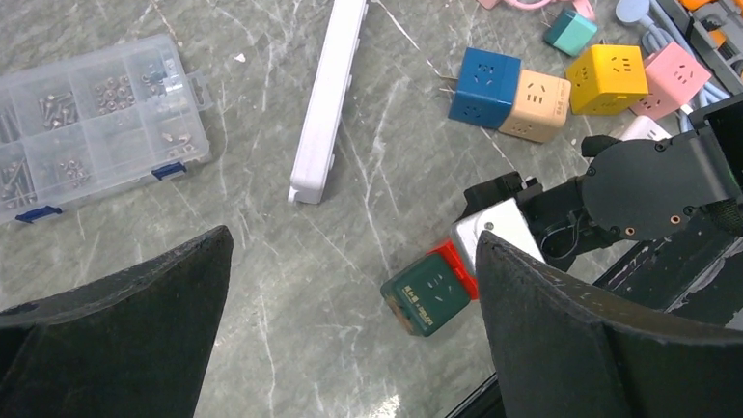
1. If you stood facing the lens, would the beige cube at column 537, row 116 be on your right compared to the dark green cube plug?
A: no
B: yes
A
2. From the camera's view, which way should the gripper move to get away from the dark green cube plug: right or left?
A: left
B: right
A
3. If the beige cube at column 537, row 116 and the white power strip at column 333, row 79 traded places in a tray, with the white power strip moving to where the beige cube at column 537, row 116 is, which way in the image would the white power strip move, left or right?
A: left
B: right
B
